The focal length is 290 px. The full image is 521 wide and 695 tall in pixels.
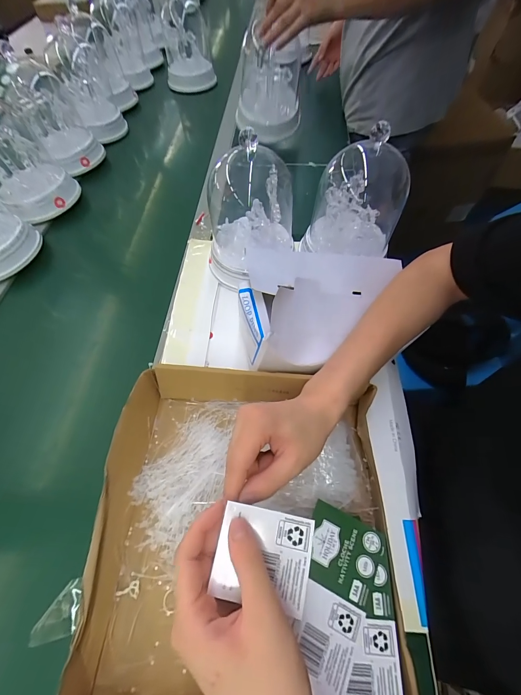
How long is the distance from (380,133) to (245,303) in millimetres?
262

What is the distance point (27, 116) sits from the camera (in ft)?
2.00

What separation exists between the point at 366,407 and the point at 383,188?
0.29 metres

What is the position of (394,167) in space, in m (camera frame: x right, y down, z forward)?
(0.173, -0.233, 0.379)

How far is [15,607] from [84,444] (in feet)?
3.10

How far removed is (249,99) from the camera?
2.343ft

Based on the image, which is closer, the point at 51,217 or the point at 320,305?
the point at 320,305

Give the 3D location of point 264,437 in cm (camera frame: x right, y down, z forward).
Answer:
(0.4, 7.6, 25.0)

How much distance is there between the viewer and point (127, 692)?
260 mm

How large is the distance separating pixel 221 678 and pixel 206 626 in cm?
2.4

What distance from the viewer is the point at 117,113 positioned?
762mm

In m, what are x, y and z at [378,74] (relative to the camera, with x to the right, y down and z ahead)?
(0.264, -0.610, 0.657)

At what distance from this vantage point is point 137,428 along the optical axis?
1.171ft

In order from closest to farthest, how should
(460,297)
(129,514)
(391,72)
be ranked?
1. (129,514)
2. (460,297)
3. (391,72)

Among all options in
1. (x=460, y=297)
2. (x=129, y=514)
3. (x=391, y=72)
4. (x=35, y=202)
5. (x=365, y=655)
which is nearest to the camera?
(x=365, y=655)

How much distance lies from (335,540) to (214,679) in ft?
0.48

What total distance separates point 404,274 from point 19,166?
0.74 m

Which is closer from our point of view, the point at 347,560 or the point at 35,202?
the point at 347,560

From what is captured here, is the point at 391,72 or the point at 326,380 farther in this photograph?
the point at 391,72

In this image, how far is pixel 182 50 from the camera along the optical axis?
822 mm

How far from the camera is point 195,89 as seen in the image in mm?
839

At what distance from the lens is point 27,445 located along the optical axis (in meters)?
0.90

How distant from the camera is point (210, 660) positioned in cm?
17.2
